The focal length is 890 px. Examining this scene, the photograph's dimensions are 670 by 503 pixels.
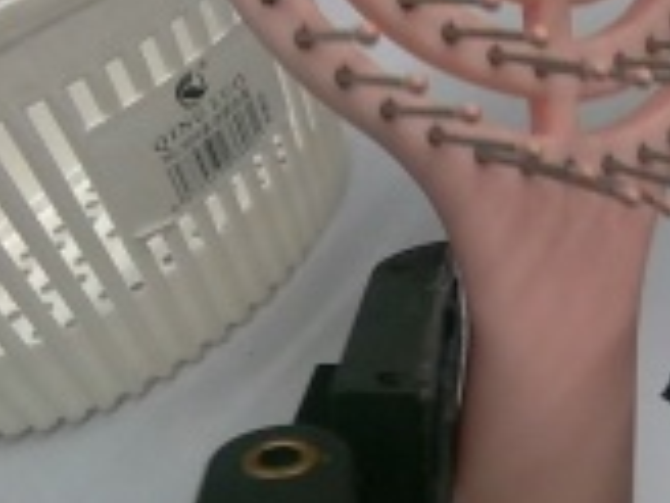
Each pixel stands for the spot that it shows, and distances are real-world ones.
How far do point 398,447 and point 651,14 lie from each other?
5.0 centimetres

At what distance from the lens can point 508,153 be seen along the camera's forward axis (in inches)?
3.28

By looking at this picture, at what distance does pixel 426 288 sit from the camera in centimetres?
9.1

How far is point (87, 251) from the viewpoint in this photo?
0.19m

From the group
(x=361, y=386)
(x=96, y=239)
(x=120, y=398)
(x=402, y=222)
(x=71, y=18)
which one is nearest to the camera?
(x=361, y=386)

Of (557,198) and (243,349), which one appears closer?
(557,198)

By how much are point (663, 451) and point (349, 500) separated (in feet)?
0.46

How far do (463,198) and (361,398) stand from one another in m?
0.02

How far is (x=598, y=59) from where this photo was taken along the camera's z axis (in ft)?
0.28

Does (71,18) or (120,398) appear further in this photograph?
(120,398)

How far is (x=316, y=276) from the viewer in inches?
9.76

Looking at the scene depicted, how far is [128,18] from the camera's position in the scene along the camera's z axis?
175mm

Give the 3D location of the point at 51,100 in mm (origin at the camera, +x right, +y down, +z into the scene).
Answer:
(-50, -27, 172)

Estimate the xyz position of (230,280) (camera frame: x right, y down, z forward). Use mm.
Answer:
(-24, 7, 223)

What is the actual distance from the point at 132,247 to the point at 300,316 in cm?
5.5

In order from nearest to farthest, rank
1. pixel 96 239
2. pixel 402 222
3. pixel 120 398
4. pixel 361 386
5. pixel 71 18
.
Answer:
1. pixel 361 386
2. pixel 71 18
3. pixel 96 239
4. pixel 120 398
5. pixel 402 222

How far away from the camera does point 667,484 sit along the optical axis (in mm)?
178

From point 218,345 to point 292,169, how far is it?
1.93 inches

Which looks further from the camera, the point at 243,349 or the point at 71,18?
the point at 243,349

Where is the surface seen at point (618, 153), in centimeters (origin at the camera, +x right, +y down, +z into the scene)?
(2.8, -1.0, 8.4)

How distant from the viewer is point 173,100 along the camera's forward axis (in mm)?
190

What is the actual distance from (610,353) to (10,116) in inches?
4.87

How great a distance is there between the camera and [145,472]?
0.703ft
